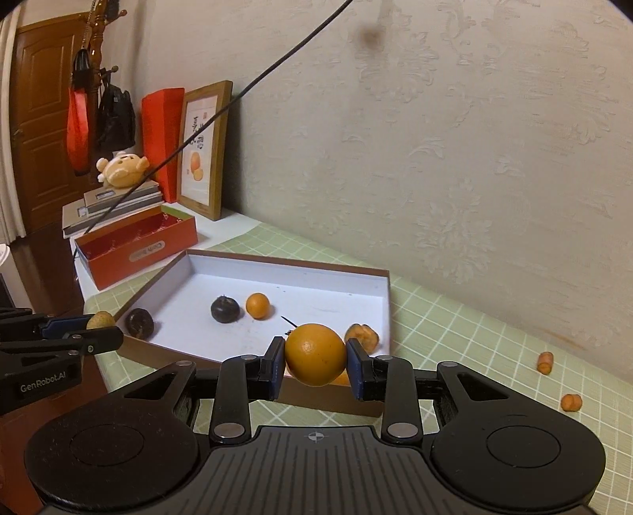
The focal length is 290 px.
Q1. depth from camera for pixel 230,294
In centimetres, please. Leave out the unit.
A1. 43.2

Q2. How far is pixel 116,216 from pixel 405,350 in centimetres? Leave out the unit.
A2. 86.1

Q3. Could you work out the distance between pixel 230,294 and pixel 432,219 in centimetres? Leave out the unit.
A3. 33.0

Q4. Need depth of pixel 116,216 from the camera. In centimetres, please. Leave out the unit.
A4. 74.4

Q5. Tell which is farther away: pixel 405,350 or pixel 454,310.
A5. pixel 454,310

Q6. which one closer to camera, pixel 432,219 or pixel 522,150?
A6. pixel 522,150

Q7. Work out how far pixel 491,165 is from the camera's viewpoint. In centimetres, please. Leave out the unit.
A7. 33.7

